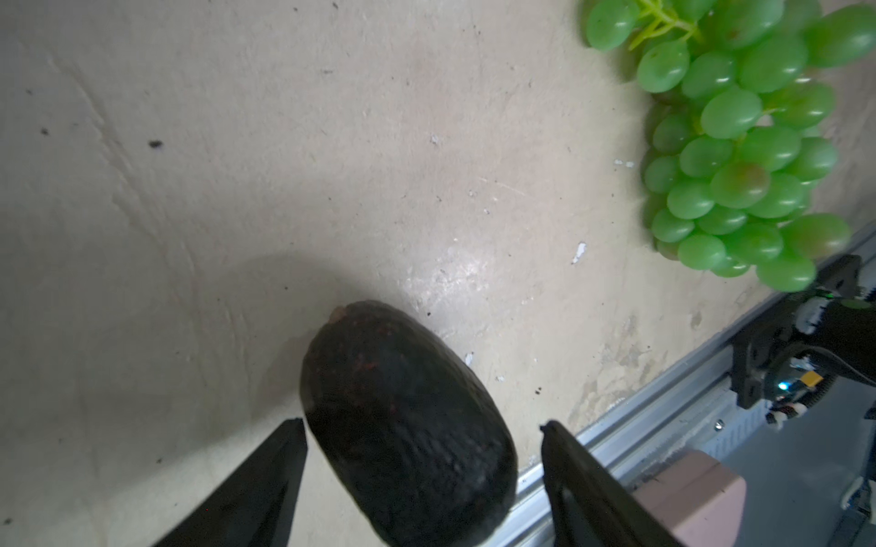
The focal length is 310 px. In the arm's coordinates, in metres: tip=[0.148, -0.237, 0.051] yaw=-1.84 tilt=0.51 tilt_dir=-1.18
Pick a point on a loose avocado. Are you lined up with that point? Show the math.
Loose avocado: at (408, 426)
Going straight down, the gripper lands at: (425, 438)
Error right in the image ~ -0.009 m
Error up in the image ~ 0.013 m
Image right, in the arm's axes = (cos(yaw), sin(yaw)) = (cos(-1.84), sin(-1.84)) = (-0.266, -0.964)
Image up, in the arm's axes = (-sin(yaw), cos(yaw)) = (0.964, -0.266)
Move = error right * image right + error up * image up = -0.009 * (-0.266, -0.964) + 0.013 * (0.964, -0.266) = (0.015, 0.005) m
New position = tip + move = (0.148, -0.237) + (0.015, 0.005) = (0.163, -0.232) m
Length of the move = sqrt(0.015**2 + 0.005**2) = 0.016 m
Lined up (within 0.02 m)? 0.016 < 0.02, so yes
